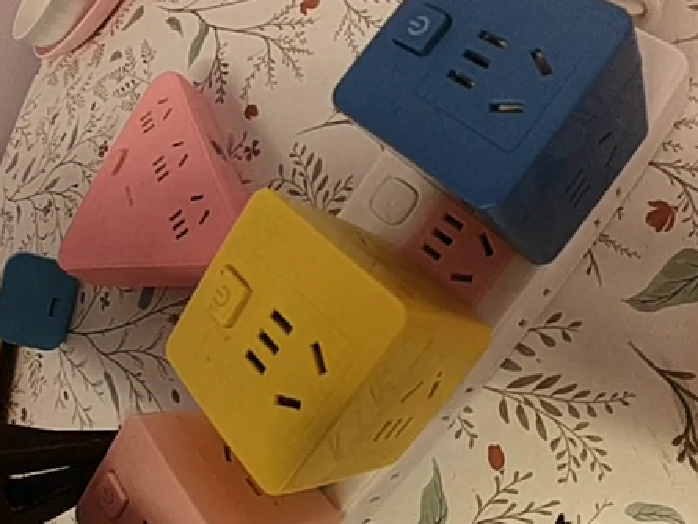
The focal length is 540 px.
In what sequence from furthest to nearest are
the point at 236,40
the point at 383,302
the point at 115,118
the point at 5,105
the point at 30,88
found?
the point at 5,105 → the point at 30,88 → the point at 115,118 → the point at 236,40 → the point at 383,302

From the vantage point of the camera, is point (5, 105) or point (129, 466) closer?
point (129, 466)

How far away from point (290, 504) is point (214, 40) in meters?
0.296

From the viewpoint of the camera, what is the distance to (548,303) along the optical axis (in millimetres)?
176

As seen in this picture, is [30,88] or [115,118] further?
[30,88]

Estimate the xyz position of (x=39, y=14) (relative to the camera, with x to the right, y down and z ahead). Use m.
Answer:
(-0.279, -0.225, 0.394)

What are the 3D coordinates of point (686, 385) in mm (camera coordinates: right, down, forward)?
(111, 40, 149)

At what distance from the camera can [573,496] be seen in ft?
0.524

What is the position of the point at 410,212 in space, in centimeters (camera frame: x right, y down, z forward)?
(2.0, -1.6, 17.3)

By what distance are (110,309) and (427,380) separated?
0.852 feet

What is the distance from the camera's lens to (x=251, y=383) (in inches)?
5.02

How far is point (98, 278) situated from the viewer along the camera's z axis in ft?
0.922

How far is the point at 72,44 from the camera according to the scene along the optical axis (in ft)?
1.482

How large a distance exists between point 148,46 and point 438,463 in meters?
0.372

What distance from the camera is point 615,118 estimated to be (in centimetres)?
11.9

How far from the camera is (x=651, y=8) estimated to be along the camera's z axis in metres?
0.170

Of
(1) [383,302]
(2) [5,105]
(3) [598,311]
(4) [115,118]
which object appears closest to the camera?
(1) [383,302]

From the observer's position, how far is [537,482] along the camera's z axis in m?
0.168

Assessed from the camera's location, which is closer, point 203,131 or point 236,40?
point 203,131

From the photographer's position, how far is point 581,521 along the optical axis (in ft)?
0.511

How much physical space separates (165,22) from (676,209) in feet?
1.251

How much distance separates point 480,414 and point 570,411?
0.033 metres
